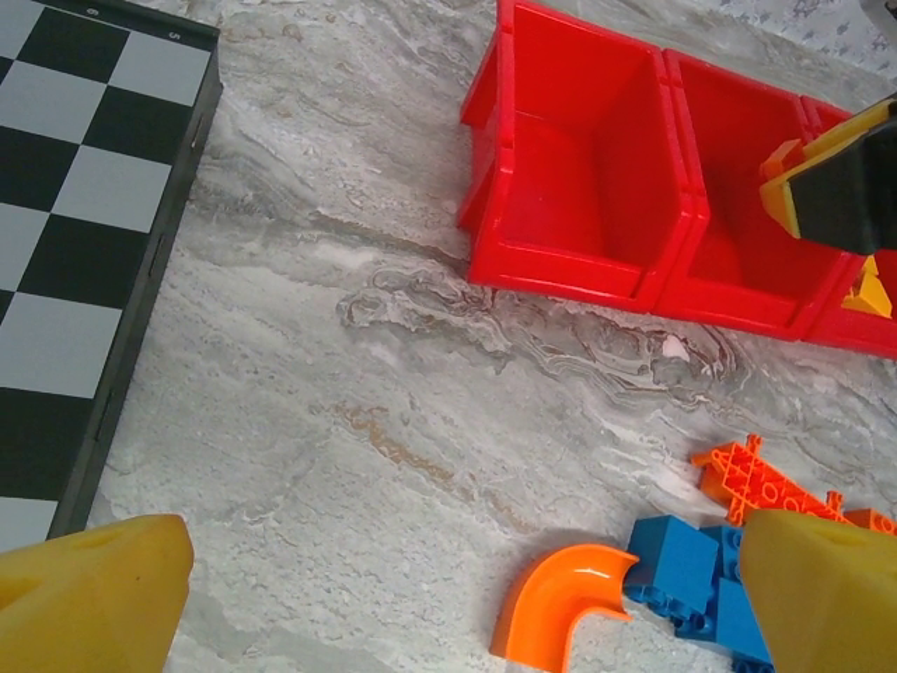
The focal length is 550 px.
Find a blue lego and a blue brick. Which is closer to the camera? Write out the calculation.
Blue lego: pixel (670, 578), depth ≈ 27.5 cm
Blue brick: pixel (726, 536), depth ≈ 30.7 cm
Comparison: 27.5 < 30.7
Closer to the camera: blue lego
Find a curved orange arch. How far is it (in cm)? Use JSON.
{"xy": [571, 582], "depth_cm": 27.8}
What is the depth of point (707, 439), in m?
0.353
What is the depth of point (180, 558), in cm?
9.2
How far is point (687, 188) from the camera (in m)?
0.322
